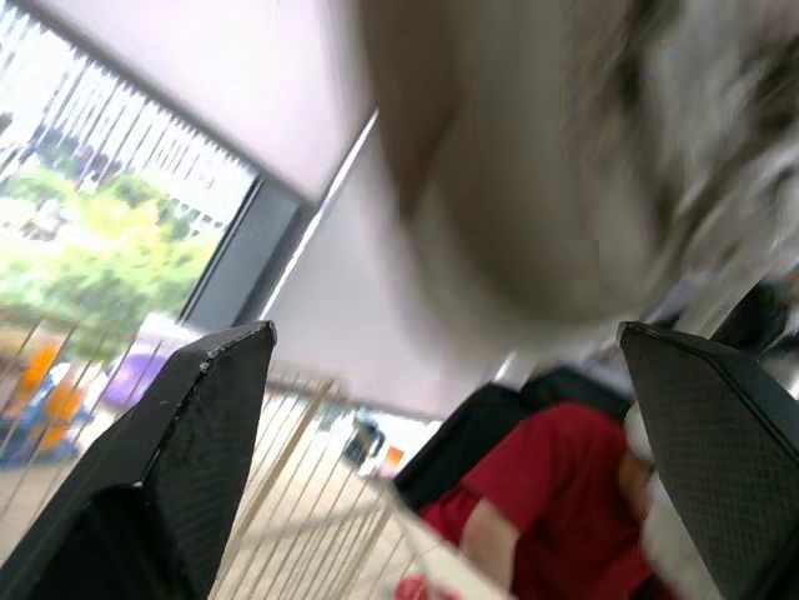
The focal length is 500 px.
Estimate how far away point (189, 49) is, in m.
0.820
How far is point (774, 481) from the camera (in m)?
0.062
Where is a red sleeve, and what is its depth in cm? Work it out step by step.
Pixel: (519, 475)
Edges: (494, 505), (560, 430)
Size in pixels = √((560 - 494)² + (505 - 430)²) = 100 px
Physical size ≈ 19.4 cm
Distance = focal length · physical size / size in pixels = 500 · 19.4 / 100 = 97.0 cm
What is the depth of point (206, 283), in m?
1.031
